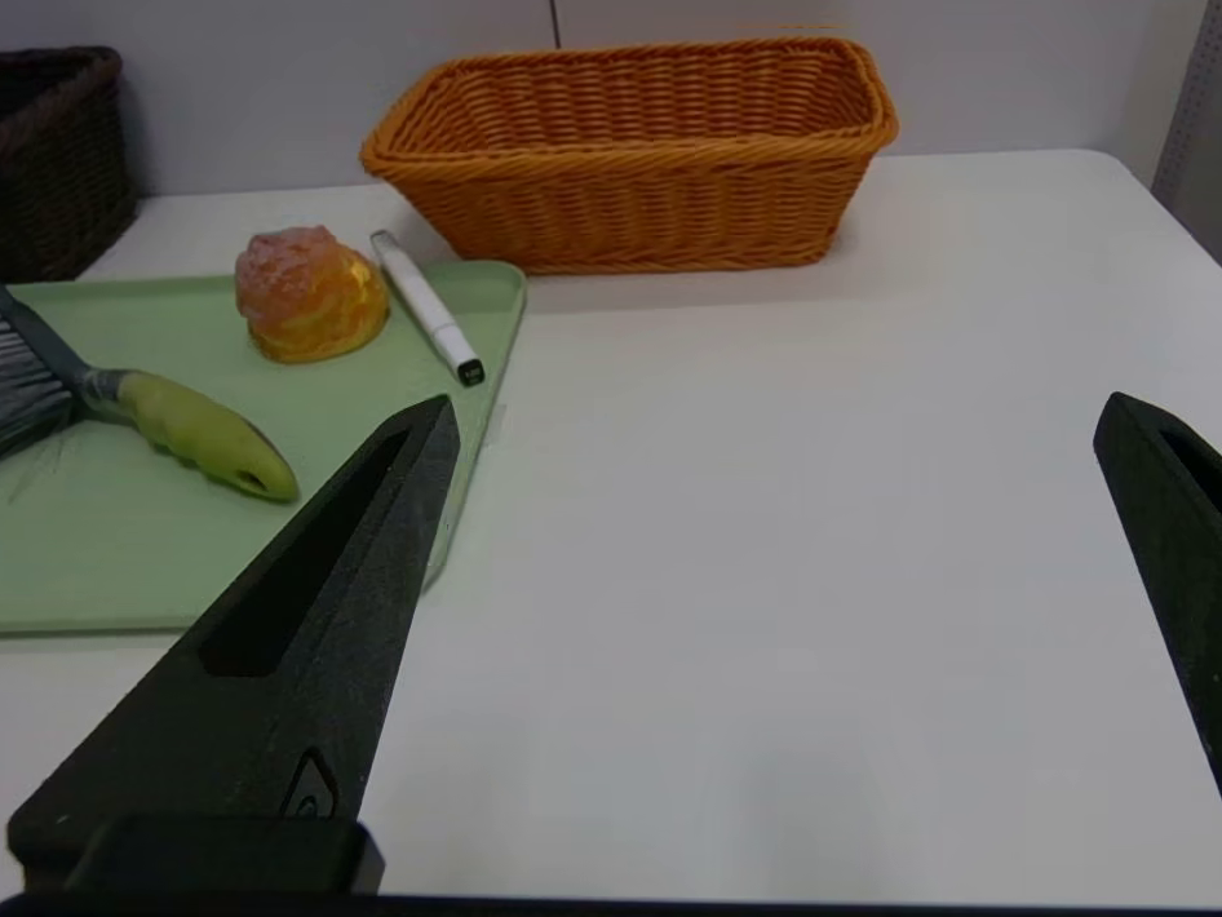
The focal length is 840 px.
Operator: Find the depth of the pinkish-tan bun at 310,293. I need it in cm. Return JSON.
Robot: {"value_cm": 42.8}
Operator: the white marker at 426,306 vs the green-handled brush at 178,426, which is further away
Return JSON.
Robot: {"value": "white marker"}
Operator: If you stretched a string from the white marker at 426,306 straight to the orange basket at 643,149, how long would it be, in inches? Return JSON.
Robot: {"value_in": 5.6}
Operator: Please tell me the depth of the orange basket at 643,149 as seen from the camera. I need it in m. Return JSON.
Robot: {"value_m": 0.427}
